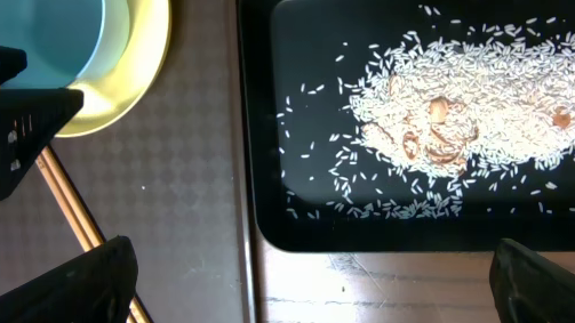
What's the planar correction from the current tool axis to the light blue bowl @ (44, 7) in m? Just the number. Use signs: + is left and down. (0.217, -0.042)
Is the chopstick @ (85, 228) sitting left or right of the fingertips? left
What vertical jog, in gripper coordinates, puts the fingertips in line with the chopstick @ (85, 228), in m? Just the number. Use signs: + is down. 0.133
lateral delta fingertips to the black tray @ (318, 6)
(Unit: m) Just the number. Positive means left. -0.006
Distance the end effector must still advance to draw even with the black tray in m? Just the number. 0.211
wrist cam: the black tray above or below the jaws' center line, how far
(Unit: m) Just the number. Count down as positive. -0.045
